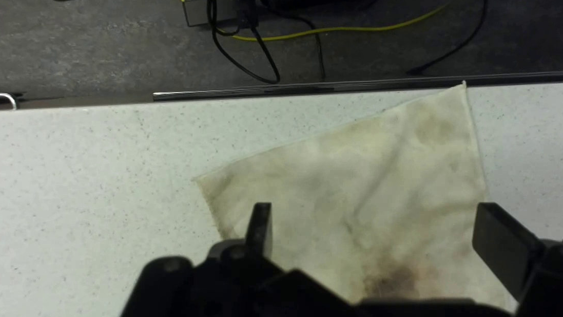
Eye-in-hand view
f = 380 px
Relative to the camera, the spot at (x=138, y=235) sits at a depth of 0.409 m.
The distance of the spot at (x=70, y=172) from the spot at (x=318, y=264) is about 0.277 m.
A string stretched from the spot at (x=138, y=235) to the spot at (x=258, y=217) would measure 0.310 m.
Relative to the camera, the spot at (x=193, y=137) sits at a depth of 0.385 m.
Seen from the camera, the spot at (x=70, y=172) lies at a depth of 0.393 m.
The distance from the camera to the spot at (x=424, y=134) comes out to 0.382 m.
